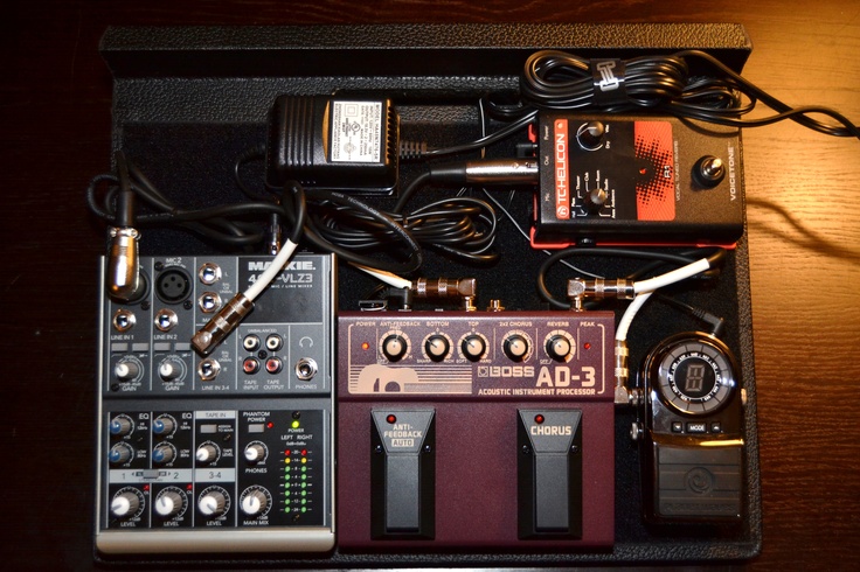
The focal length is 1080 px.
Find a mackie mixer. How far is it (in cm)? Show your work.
Position in the image: (217, 411)
Edge pixels: (196, 551), (241, 257)
Span in the image = sqrt((241 - 196)^2 + (551 - 257)^2) = 297 px
True span: about 21.9 cm
Depth = focal length * true span / span in the image = 1080 * 21.9 / 297 = 79.6 cm
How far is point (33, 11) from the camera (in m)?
0.944
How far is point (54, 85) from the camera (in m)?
0.934
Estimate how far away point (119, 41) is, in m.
0.868
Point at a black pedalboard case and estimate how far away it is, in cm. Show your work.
Position in the image: (346, 392)
Edge pixels: (112, 145), (757, 528)
Span in the image = sqrt((757 - 112)^2 + (528 - 145)^2) = 750 px
True span: about 55.4 cm
Depth = focal length * true span / span in the image = 1080 * 55.4 / 750 = 79.8 cm
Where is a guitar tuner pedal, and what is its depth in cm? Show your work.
Position in the image: (692, 431)
Edge pixels: (689, 333), (692, 520)
Span in the image = sqrt((692 - 689)^2 + (520 - 333)^2) = 187 px
True span: about 13.8 cm
Depth = focal length * true span / span in the image = 1080 * 13.8 / 187 = 79.7 cm
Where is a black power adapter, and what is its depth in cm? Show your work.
Position in the image: (334, 144)
Edge pixels: (269, 137), (396, 150)
Span in the image = sqrt((396 - 269)^2 + (150 - 137)^2) = 128 px
True span: about 9.8 cm
Depth = focal length * true span / span in the image = 1080 * 9.8 / 128 = 82.7 cm
